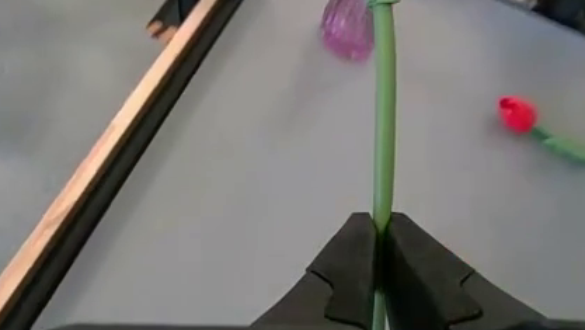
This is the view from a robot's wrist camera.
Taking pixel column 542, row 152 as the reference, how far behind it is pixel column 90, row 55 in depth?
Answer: The depth gap between pixel column 542, row 152 and the farther pixel column 90, row 55 is 105.2 cm.
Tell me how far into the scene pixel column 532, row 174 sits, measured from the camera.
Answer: Looking through the camera, pixel column 532, row 174 is about 45.7 cm away.
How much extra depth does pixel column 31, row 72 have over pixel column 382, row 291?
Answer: Behind pixel column 382, row 291, at a greater camera distance, sits pixel column 31, row 72, by 138.9 cm.
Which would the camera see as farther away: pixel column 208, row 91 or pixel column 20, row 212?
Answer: Given pixel column 208, row 91 and pixel column 20, row 212, the farther one from the lens is pixel column 20, row 212.
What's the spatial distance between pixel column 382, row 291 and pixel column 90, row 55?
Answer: Pixel column 90, row 55 lies at a distance from pixel column 382, row 291 of about 162.2 cm.
